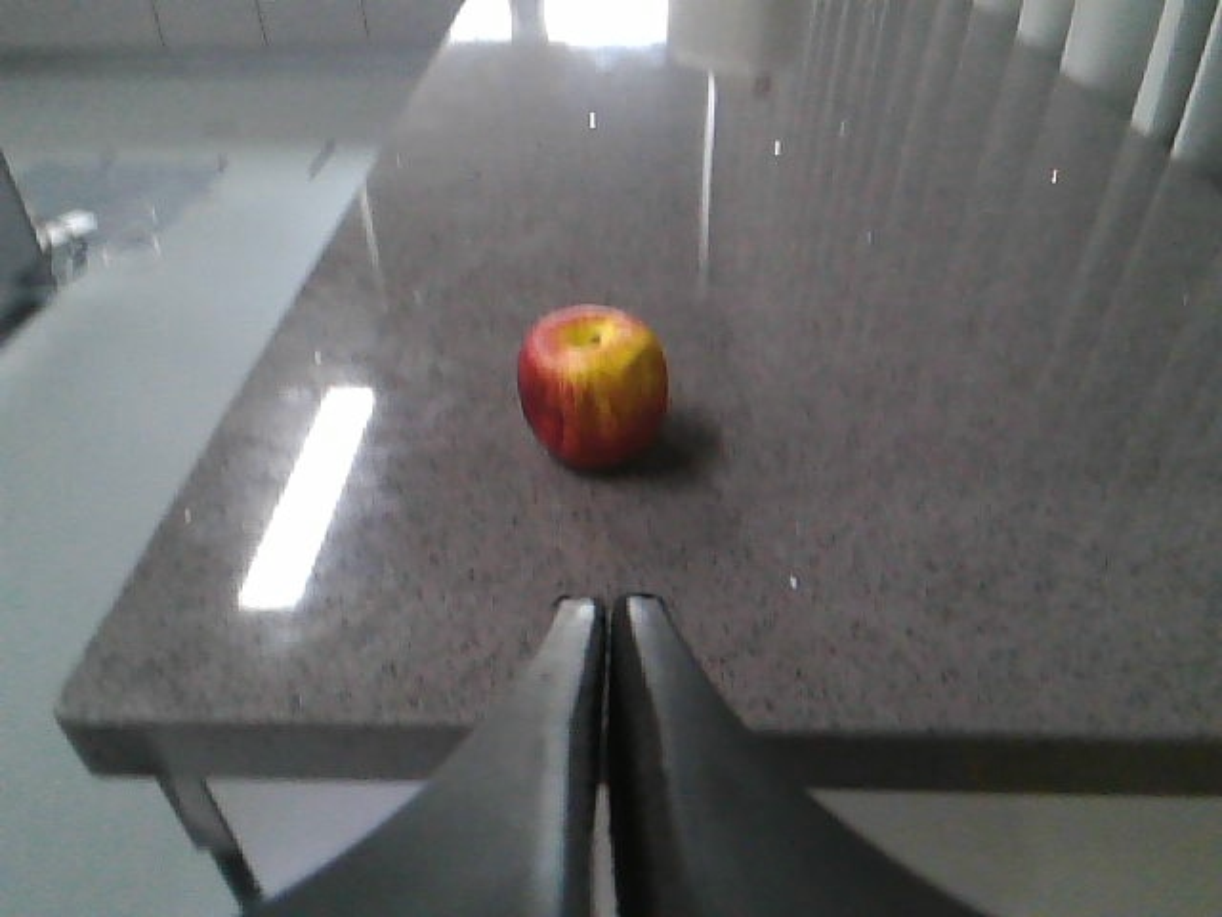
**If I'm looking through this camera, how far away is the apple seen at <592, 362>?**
42.9 centimeters

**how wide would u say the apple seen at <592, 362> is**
7.2 centimeters

